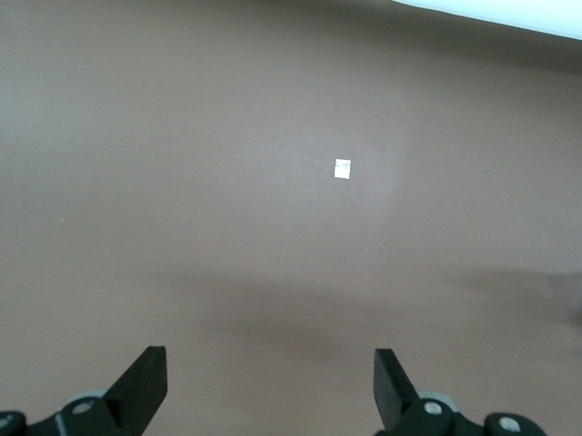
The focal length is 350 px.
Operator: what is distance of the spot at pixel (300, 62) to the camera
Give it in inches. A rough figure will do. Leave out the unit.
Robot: 23
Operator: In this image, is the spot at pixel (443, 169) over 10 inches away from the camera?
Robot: Yes
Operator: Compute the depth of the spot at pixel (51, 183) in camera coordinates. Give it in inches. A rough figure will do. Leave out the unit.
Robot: 23
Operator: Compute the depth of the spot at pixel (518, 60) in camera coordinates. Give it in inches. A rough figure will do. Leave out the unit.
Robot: 22
